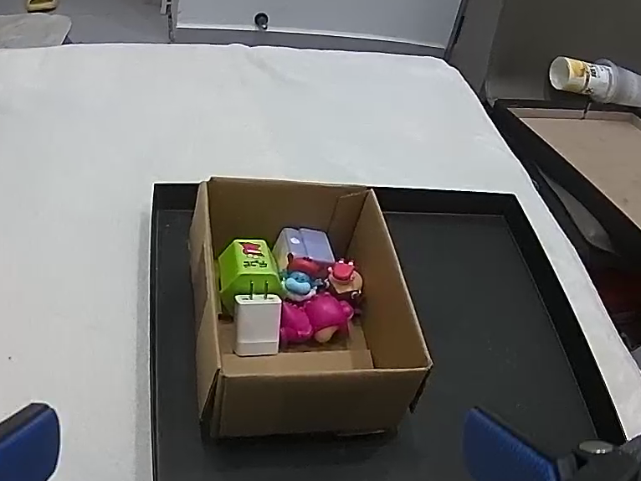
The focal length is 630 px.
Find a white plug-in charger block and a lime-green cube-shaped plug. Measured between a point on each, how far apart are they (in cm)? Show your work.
White plug-in charger block: pixel (253, 311), depth ≈ 47.0 cm
Lime-green cube-shaped plug: pixel (249, 270), depth ≈ 48.3 cm
Offset across the image ≈ 3.1 cm
Depth offset = 48.3 − 47.0 = 1.3 cm
Straight-line distance = √(offset across the image² + depth offset²) = √(3.1² + 1.3²) = 3.4 cm
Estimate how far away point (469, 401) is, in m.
0.492
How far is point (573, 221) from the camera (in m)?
0.724
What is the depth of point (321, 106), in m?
0.781
